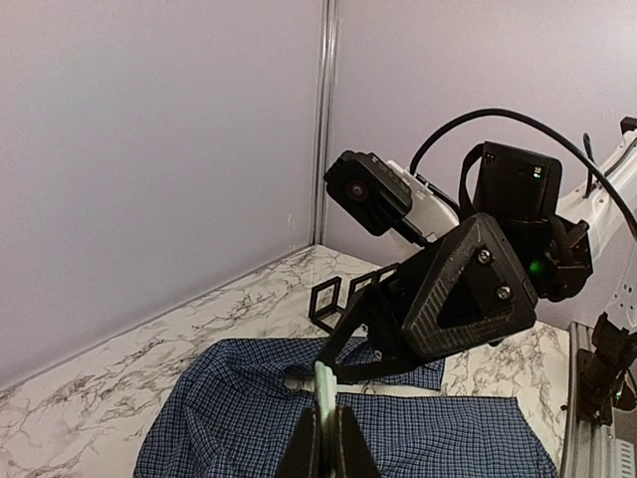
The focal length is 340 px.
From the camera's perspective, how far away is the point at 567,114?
0.514 meters

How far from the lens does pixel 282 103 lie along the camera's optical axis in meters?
0.741

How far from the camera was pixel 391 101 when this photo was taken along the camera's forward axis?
74.4cm

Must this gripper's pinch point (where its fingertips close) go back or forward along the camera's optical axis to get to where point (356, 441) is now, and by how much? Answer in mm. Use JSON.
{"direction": "back", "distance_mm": 22}

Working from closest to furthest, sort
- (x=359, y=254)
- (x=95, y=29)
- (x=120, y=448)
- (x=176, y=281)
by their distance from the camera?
(x=120, y=448) < (x=95, y=29) < (x=176, y=281) < (x=359, y=254)

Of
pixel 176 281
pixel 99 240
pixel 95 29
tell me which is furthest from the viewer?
pixel 176 281

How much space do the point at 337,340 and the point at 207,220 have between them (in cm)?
55.3

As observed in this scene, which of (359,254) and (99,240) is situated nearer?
(99,240)

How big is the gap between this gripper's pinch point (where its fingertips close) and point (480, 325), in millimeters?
85

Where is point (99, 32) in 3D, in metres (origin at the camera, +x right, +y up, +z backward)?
(-0.350, 0.330, -0.365)

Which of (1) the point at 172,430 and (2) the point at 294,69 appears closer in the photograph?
(1) the point at 172,430

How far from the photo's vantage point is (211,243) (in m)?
0.692

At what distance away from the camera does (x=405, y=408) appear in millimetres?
423

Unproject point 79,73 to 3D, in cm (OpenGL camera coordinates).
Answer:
(-37.2, 26.1, -36.7)

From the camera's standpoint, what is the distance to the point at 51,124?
0.359 m

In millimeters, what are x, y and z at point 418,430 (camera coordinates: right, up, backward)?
(122, -243, -384)

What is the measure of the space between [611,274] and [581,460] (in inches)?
16.56

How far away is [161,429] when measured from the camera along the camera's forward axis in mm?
353

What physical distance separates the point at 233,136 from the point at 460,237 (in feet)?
2.000

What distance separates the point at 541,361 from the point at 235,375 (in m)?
0.533

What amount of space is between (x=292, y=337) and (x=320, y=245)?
454 millimetres

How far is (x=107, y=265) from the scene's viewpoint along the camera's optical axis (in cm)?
50.3

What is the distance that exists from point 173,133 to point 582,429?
0.845m

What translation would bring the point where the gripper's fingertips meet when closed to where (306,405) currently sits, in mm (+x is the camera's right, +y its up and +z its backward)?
(-27, -166, -331)

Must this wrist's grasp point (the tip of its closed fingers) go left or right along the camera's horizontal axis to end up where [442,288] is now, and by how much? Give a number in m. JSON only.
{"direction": "right", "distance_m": 0.050}

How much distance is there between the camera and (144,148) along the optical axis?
1.666 feet

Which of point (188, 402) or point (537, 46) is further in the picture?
point (537, 46)
